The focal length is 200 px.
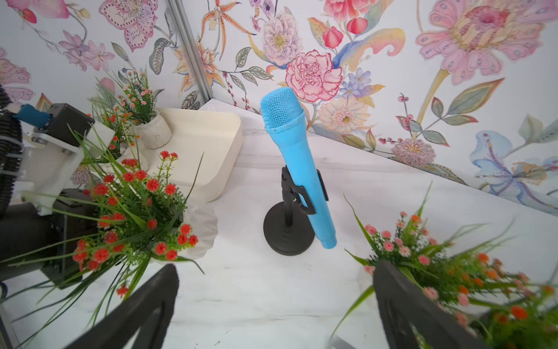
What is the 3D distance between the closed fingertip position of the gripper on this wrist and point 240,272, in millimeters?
328

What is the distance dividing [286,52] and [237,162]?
0.988ft

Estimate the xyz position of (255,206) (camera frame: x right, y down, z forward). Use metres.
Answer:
(-0.042, 0.087, 0.471)

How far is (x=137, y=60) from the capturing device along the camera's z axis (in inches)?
21.85

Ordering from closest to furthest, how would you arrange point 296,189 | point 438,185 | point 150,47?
point 296,189 < point 438,185 < point 150,47

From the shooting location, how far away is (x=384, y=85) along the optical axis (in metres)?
0.428

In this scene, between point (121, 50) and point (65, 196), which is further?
point (121, 50)

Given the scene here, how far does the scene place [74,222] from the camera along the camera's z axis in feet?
0.527

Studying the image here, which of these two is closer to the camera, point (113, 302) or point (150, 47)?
point (113, 302)

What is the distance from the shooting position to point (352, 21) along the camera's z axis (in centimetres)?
38.7

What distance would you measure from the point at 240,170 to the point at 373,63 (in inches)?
15.47

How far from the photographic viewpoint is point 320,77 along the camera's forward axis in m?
0.494

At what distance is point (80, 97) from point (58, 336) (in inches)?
18.59

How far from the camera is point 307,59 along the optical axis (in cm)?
48.5

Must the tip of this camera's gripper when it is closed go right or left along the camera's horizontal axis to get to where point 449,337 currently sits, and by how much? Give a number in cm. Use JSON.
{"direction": "right", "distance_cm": 4.8}

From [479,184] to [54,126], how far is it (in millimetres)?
725

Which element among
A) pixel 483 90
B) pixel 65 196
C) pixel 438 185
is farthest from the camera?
pixel 438 185

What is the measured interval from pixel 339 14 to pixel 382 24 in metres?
0.084

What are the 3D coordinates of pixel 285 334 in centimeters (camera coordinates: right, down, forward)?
(2.1, 25.6, 32.0)

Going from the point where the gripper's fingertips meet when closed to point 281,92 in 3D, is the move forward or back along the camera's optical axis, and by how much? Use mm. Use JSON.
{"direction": "forward", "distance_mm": 111}

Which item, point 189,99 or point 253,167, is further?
point 189,99

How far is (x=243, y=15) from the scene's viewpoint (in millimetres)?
501

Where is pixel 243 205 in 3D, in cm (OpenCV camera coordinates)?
(-7.0, 8.6, 47.5)

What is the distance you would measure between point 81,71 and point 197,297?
554mm

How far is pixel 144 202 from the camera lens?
195 millimetres

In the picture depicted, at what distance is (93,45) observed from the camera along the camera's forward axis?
468 millimetres

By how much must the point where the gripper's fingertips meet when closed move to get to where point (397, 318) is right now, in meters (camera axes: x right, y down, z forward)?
(0.050, 0.007, -0.016)
